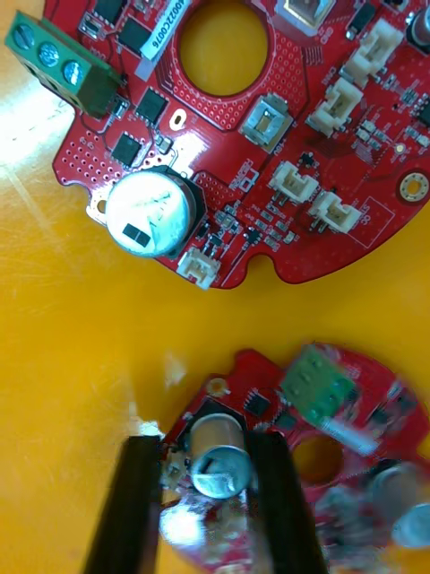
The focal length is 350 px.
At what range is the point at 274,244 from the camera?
8.1cm

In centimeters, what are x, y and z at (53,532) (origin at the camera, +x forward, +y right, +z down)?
(12.6, -5.6, 9.2)

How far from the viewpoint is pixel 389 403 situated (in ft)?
0.343

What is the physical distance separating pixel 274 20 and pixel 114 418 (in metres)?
0.112

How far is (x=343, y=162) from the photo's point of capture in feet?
0.245

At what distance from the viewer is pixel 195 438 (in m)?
0.103

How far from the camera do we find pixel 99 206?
8.2cm

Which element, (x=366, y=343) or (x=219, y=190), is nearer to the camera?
(x=219, y=190)

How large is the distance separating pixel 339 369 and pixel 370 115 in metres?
0.066

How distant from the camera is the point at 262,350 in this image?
4.11 inches

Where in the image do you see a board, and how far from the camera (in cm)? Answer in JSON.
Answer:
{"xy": [253, 386], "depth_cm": 10.4}

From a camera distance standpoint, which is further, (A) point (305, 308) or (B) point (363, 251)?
(A) point (305, 308)

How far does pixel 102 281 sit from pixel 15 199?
0.095 feet

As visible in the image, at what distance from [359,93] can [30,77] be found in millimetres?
69

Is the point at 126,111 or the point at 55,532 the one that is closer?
the point at 126,111

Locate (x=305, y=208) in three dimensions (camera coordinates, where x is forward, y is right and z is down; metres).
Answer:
(0.078, 0.022, -0.015)

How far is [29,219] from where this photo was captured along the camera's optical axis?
0.088 m

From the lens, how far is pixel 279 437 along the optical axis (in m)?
0.100
